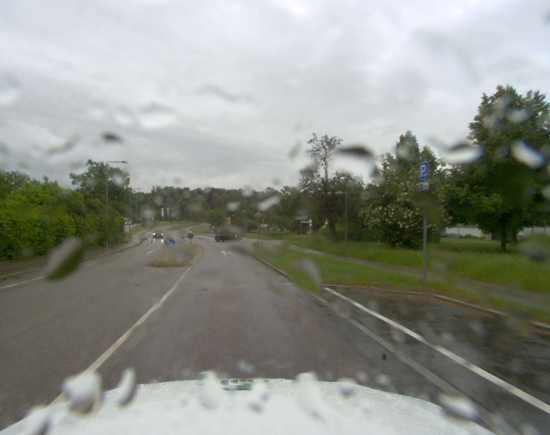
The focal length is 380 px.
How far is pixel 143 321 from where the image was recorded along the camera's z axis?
677 centimetres

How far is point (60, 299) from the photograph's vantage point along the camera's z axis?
922 centimetres

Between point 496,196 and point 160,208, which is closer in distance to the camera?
point 160,208

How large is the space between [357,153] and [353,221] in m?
5.13

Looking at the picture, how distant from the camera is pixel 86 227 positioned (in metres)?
28.7

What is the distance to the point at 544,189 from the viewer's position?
2052 centimetres

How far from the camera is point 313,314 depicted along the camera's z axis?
7.56 m

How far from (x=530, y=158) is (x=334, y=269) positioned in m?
14.4

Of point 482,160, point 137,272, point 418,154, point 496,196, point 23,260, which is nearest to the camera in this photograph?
point 137,272

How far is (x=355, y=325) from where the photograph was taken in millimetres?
6504

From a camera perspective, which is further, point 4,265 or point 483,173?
point 483,173

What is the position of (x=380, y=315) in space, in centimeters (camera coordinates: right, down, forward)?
(189, 179, 726)

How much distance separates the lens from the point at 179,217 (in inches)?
759

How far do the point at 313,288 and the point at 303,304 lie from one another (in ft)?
9.27

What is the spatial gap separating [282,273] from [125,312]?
7.60 metres

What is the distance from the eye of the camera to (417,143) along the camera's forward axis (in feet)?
112

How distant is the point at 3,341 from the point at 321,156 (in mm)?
30202

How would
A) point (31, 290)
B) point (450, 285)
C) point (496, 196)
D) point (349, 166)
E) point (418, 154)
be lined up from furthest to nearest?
point (418, 154), point (349, 166), point (496, 196), point (31, 290), point (450, 285)

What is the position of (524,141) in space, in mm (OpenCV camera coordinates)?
(12205, -3657, 20841)

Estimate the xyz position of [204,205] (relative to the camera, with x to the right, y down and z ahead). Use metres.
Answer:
(-3.72, -0.59, 19.67)

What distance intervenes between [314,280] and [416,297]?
3165 millimetres

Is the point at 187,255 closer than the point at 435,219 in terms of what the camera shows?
No

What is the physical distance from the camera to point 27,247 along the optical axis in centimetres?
1943
